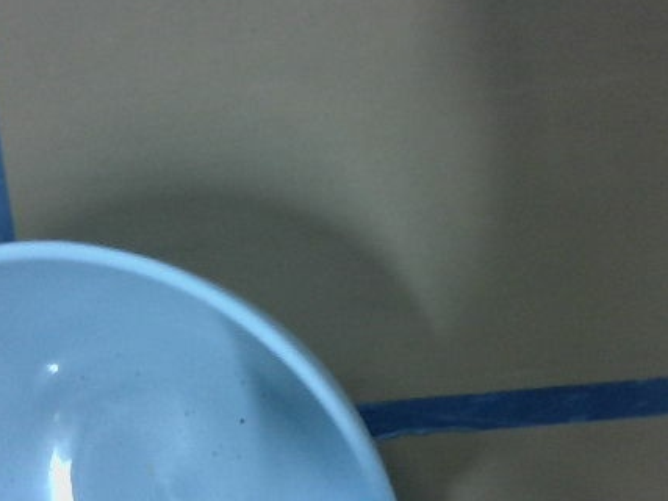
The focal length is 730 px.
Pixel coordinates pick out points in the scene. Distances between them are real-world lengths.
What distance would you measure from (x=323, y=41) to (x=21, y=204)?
0.298 feet

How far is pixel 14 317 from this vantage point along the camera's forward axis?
0.162 meters

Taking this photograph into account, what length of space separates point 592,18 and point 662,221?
5.3cm

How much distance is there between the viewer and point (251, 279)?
0.629ft

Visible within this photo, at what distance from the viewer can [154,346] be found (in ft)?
0.566

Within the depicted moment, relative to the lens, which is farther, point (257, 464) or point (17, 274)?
point (257, 464)

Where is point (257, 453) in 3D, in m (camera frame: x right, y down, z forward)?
(-0.019, 0.050, 0.178)

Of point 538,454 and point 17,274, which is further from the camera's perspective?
point 538,454

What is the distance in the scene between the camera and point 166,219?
19.2 centimetres

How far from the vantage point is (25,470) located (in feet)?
0.591

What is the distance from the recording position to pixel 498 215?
185 mm

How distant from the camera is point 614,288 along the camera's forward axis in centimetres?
18.4

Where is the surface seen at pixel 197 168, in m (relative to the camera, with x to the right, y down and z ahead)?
(-0.035, -0.021, 0.190)

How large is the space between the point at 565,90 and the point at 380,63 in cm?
4.6

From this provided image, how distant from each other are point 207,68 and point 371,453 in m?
0.106

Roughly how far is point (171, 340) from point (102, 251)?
3.4 cm

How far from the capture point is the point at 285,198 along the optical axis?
0.189 m

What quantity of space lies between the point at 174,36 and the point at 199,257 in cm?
5.6

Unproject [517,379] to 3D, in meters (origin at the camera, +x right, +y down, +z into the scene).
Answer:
(0.048, 0.034, 0.187)

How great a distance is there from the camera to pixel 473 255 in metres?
0.186

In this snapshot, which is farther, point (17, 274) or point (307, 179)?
point (307, 179)
